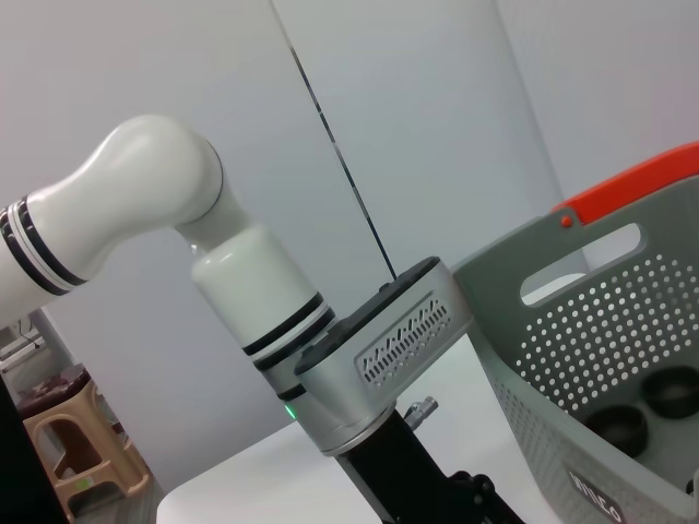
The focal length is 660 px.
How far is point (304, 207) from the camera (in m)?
0.792
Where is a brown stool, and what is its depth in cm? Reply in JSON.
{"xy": [61, 403], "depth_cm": 224.0}
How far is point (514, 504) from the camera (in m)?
0.519
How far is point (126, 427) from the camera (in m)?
0.825
